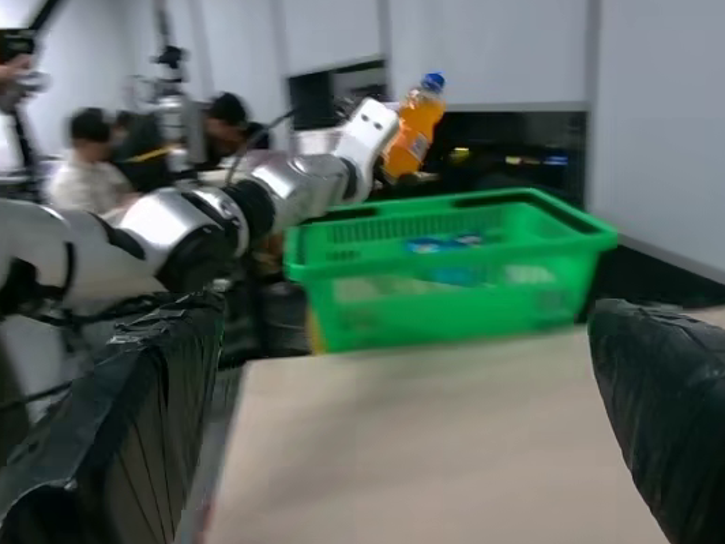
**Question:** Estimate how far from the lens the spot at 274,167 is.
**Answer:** I'd say 50.8 cm.

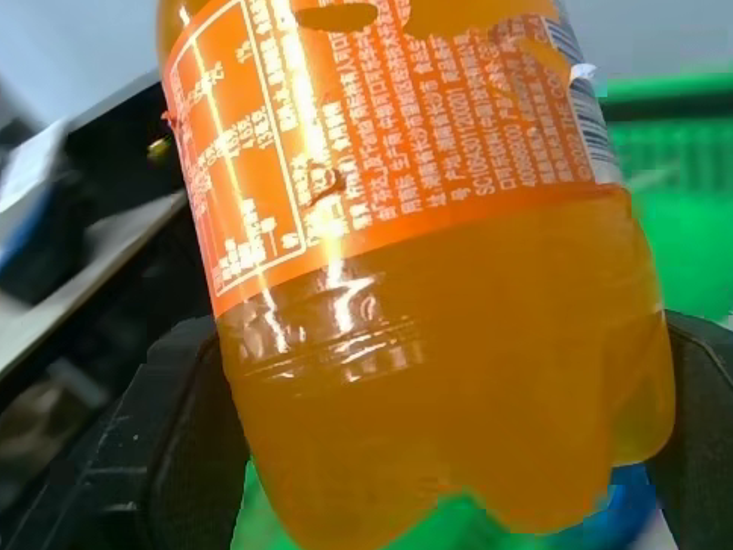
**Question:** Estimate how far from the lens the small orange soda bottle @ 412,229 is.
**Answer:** I'd say 6.7 cm.

